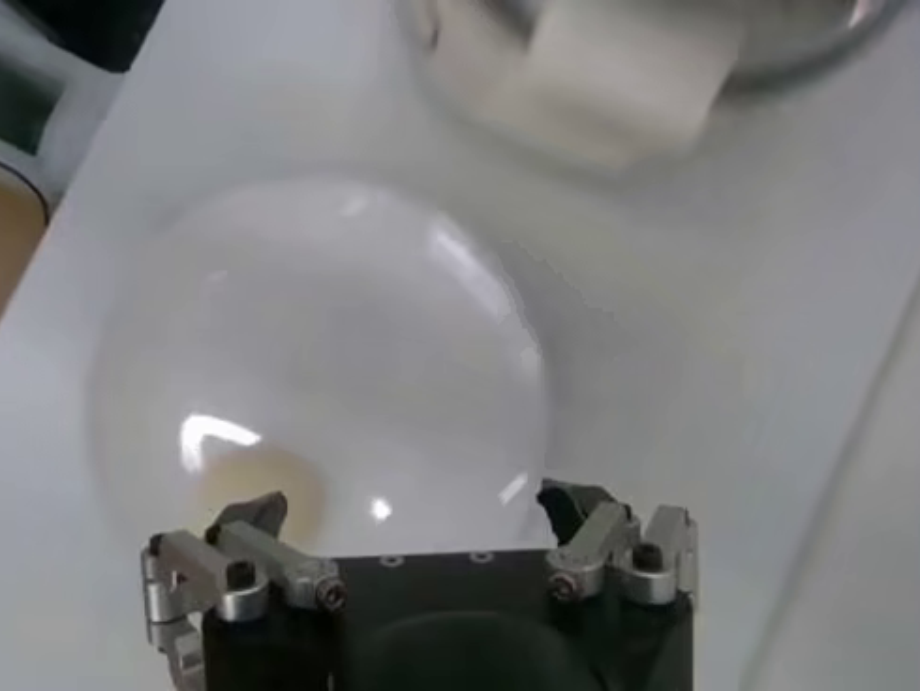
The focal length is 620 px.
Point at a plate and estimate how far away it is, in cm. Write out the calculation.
Pixel: (322, 368)
Endpoints: (94, 367), (543, 367)
Size in the image = 543 - 94 = 449 px
True size: about 31.1 cm
Distance = focal length * true size / size in the image = 620 * 31.1 / 449 = 42.9 cm
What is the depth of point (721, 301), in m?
0.469
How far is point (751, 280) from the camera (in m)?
0.471
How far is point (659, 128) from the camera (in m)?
0.267
